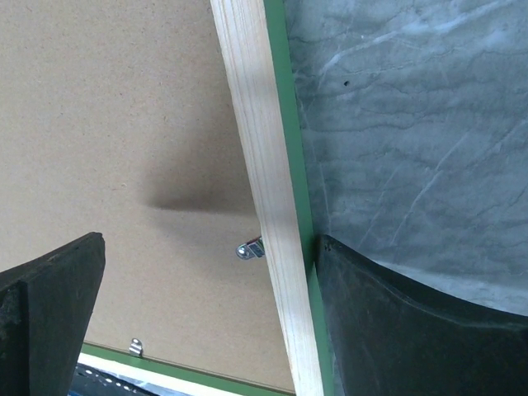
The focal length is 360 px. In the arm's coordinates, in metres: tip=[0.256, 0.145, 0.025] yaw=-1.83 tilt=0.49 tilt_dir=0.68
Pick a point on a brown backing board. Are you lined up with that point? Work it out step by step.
Brown backing board: at (52, 134)
Going straight down, the gripper lands at: (223, 221)
Gap right in the picture ≈ -0.091 m
Gap up in the picture ≈ 0.027 m
Picture right, in the arm's axes = (cos(yaw), sin(yaw)) = (cos(-1.83), sin(-1.83)) = (-0.256, -0.967)
Picture up, in the arm's axes = (-sin(yaw), cos(yaw)) = (0.967, -0.256)
Move = gap right · picture right + gap up · picture up = -0.091 · (-0.256, -0.967) + 0.027 · (0.967, -0.256) = (0.049, 0.081) m
Target = tip + move = (0.256, 0.145) + (0.049, 0.081) = (0.305, 0.226) m
Length of the move = √(0.049² + 0.081²) = 0.095 m
Lined up (within 0.02 m)? 0.095 ≥ 0.02, so no
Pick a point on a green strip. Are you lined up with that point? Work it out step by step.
Green strip: at (289, 121)
Going straight down, the gripper lands at: (223, 221)
Gap right in the picture ≈ 0.025 m
Gap up in the picture ≈ 0.052 m
Picture right, in the arm's axes = (cos(yaw), sin(yaw)) = (cos(-1.83), sin(-1.83)) = (-0.256, -0.967)
Picture up, in the arm's axes = (-sin(yaw), cos(yaw)) = (0.967, -0.256)
Move = gap right · picture right + gap up · picture up = 0.025 · (-0.256, -0.967) + 0.052 · (0.967, -0.256) = (0.044, -0.037) m
Target = tip + move = (0.256, 0.145) + (0.044, -0.037) = (0.300, 0.108) m
Length of the move = √(0.044² + (-0.037)²) = 0.057 m
Lined up (within 0.02 m)? 0.057 ≥ 0.02, so no
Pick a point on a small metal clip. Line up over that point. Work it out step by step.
Small metal clip: at (137, 346)
Going straight down, the gripper lands at: (223, 221)
Gap right in the picture ≈ -0.063 m
Gap up in the picture ≈ -0.125 m
Picture right, in the arm's axes = (cos(yaw), sin(yaw)) = (cos(-1.83), sin(-1.83)) = (-0.256, -0.967)
Picture up, in the arm's axes = (-sin(yaw), cos(yaw)) = (0.967, -0.256)
Move = gap right · picture right + gap up · picture up = -0.063 · (-0.256, -0.967) + (-0.125) · (0.967, -0.256) = (-0.105, 0.093) m
Target = tip + move = (0.256, 0.145) + (-0.105, 0.093) = (0.151, 0.238) m
Length of the move = √((-0.105)² + 0.093²) = 0.140 m
Lined up already (within 0.02 m)? 0.140 ≥ 0.02, so no
